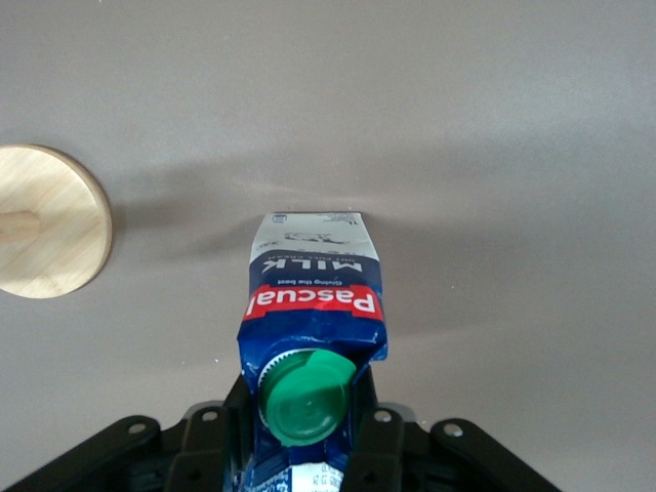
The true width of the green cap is 0.028 m.
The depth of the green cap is 0.128 m.
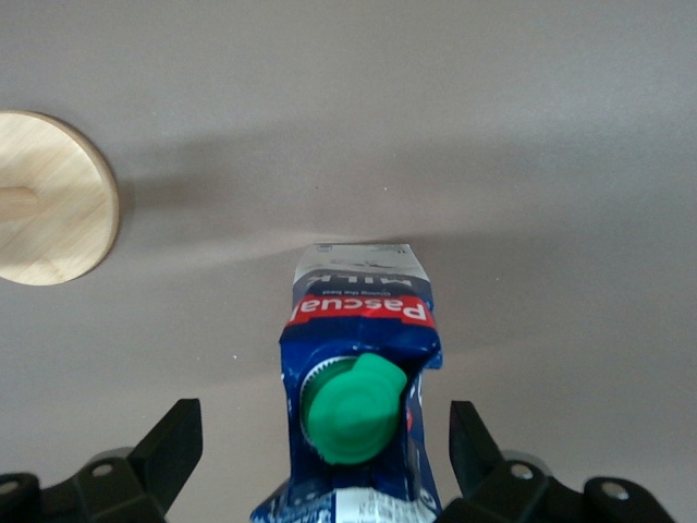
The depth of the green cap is 0.134 m.
